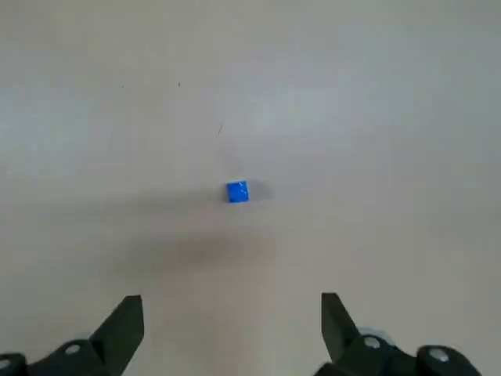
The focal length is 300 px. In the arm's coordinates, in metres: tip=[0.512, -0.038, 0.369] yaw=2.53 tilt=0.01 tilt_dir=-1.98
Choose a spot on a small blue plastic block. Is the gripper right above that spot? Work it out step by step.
Small blue plastic block: at (237, 188)
Where the gripper would land: (247, 198)
Offset right in the image ≈ -0.016 m
Offset up in the image ≈ 0.022 m
Image right, in the arm's axes = (cos(yaw), sin(yaw)) = (cos(2.53), sin(2.53)) = (-0.819, 0.574)
Image up, in the arm's axes = (-sin(yaw), cos(yaw)) = (-0.574, -0.819)
Move = offset right * image right + offset up * image up = -0.016 * (-0.819, 0.574) + 0.022 * (-0.574, -0.819) = (0.000, -0.027) m
Goal = tip + move = (0.512, -0.038) + (0.000, -0.027) = (0.512, -0.065) m
Distance to move = sqrt(0.000^2 + (-0.027)^2) = 0.027 m
Lined up (within 0.02 m)? 0.027 >= 0.02, so no
